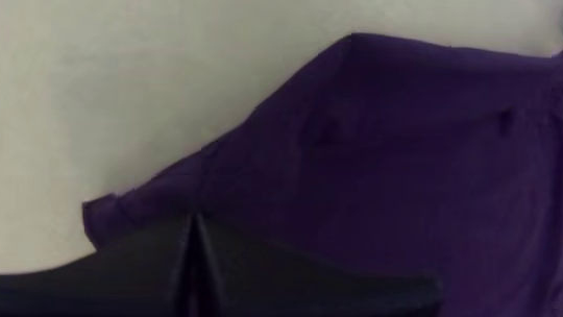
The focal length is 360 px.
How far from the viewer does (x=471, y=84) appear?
281 millimetres

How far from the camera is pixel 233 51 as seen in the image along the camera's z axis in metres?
0.226

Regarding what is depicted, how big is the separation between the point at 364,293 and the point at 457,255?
24.7 cm

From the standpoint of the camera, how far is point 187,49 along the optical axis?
21.6 cm

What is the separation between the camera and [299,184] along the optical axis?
217 mm

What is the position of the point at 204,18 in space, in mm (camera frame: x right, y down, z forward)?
(-49, -94, 224)

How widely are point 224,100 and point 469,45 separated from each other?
0.263 meters

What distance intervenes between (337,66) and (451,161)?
0.127 m

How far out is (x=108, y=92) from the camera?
0.194 metres

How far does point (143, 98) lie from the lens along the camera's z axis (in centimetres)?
20.0

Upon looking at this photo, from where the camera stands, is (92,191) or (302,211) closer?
(92,191)

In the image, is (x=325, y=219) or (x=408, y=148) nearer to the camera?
(x=325, y=219)

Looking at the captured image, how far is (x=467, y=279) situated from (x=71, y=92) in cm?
31.7

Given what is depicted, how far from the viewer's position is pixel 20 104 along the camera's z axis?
17.2 cm

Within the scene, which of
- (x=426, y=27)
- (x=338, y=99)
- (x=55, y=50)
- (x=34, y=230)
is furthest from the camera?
(x=426, y=27)

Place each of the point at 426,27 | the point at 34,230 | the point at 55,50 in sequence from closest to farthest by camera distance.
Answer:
the point at 34,230
the point at 55,50
the point at 426,27

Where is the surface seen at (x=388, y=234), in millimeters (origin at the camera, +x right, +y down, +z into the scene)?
(74, 51, 234)

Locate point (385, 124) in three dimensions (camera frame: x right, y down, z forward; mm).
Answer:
(76, -23, 253)

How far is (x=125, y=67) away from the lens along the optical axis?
7.86 inches

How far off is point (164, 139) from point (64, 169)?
6.2cm

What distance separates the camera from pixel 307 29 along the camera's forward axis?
9.83 inches

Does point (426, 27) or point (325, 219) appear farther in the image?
point (426, 27)

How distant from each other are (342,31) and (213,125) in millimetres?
126
